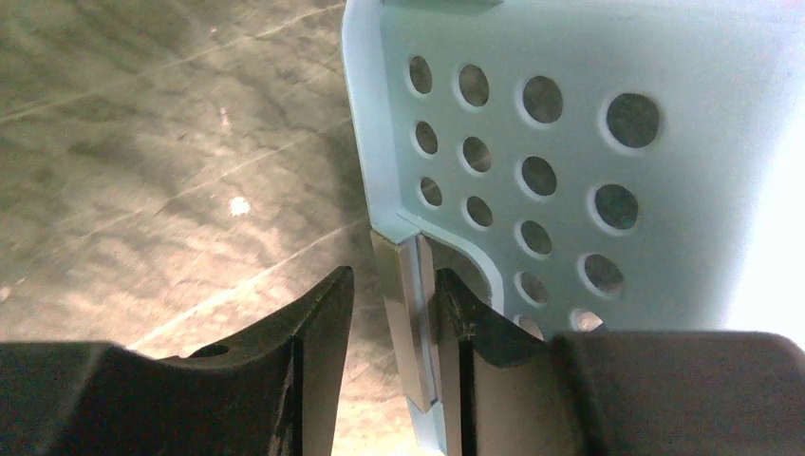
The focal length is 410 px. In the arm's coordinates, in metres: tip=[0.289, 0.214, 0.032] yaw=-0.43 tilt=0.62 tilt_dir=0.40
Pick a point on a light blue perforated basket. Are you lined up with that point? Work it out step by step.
Light blue perforated basket: at (579, 127)
Going straight down, the gripper lands at: (394, 277)
Error right in the image ~ 0.018 m
Error up in the image ~ 0.061 m
Image right, in the arm's axes = (cos(yaw), sin(yaw)) = (cos(-0.43), sin(-0.43)) = (0.909, -0.417)
Image up, in the arm's axes = (-sin(yaw), cos(yaw)) = (0.417, 0.909)
Move = error right * image right + error up * image up = 0.018 * (0.909, -0.417) + 0.061 * (0.417, 0.909) = (0.042, 0.048) m
New position = tip + move = (0.289, 0.214) + (0.042, 0.048) = (0.331, 0.262) m
Distance to move = sqrt(0.042**2 + 0.048**2) = 0.064 m
Lined up (within 0.02 m)? 0.064 >= 0.02, so no
